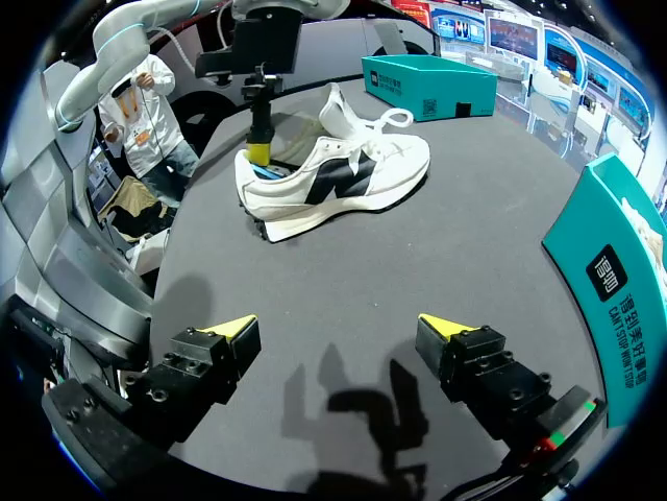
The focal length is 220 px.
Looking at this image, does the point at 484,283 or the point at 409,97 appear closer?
the point at 484,283

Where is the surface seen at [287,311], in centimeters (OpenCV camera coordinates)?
(-5.8, 8.1, 23.7)

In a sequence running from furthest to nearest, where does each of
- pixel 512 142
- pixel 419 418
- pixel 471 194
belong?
1. pixel 512 142
2. pixel 471 194
3. pixel 419 418

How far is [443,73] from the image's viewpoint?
366 millimetres

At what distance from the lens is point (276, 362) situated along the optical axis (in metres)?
0.201

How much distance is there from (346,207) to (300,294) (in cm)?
13.1

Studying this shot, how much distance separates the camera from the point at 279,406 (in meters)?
0.170

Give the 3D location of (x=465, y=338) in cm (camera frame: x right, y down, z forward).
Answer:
(5.1, 3.9, 7.2)

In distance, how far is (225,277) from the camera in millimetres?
281

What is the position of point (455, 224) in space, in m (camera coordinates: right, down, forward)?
(0.159, -0.020, 0.268)

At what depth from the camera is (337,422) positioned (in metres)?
0.155

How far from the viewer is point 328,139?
9.17 inches

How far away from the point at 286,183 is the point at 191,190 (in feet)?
1.256

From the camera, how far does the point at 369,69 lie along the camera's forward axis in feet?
1.880

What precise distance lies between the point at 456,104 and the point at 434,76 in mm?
113

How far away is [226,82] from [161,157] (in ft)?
3.404

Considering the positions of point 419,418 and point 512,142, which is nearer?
point 419,418

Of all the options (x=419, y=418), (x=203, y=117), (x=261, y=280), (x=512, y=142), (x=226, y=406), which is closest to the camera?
(x=419, y=418)

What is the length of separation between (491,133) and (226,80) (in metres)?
0.568

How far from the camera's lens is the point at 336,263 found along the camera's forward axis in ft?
0.875

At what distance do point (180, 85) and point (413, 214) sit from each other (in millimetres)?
2847

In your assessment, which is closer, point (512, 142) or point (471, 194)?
point (471, 194)

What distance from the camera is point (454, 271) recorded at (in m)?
0.230
